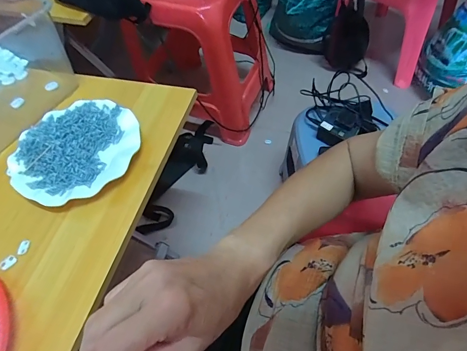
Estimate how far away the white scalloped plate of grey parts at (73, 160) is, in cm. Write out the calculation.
Edges: (13, 152), (137, 152)
True span ≈ 19.1 cm
Apparent span = 137 - 13 = 124 px
Focal length ≈ 320 px
Depth = focal length × true span / apparent span = 320 × 19.1 / 124 = 49.3 cm
